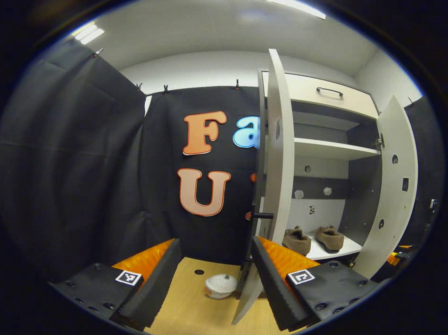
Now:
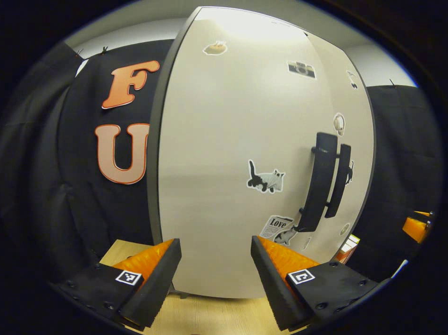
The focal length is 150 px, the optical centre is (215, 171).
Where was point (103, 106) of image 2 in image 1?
[184, 152]
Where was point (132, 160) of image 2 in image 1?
[212, 198]
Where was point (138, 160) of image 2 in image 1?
[217, 199]
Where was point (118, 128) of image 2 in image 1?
[199, 173]
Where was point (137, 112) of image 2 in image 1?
[215, 161]
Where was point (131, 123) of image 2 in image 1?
[212, 170]
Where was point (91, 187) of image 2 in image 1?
[169, 216]
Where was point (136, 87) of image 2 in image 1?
[211, 138]
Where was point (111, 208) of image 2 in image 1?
[186, 233]
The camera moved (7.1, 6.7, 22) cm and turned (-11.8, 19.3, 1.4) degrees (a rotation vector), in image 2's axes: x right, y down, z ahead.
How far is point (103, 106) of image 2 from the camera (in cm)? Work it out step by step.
In image 1: (184, 152)
Lens distortion: too large to triangulate
Estimated depth ≈ 53.2 cm
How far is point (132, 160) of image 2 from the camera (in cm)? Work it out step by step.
In image 1: (212, 198)
Lens distortion: too large to triangulate
Estimated depth ≈ 61.2 cm
